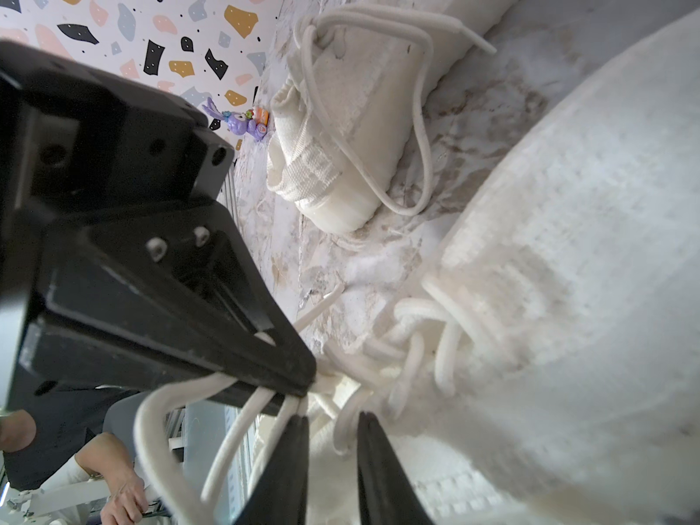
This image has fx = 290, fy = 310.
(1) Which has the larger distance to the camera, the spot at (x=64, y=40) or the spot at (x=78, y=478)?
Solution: the spot at (x=78, y=478)
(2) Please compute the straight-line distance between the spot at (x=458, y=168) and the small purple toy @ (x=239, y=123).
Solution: about 37.9 cm
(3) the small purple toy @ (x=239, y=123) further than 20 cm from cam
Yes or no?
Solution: yes
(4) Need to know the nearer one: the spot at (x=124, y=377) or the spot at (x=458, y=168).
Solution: the spot at (x=124, y=377)
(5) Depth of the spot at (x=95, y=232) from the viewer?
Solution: about 6.8 cm
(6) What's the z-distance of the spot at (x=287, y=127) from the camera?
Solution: about 18.4 cm
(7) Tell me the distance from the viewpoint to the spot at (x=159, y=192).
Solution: about 9.8 cm
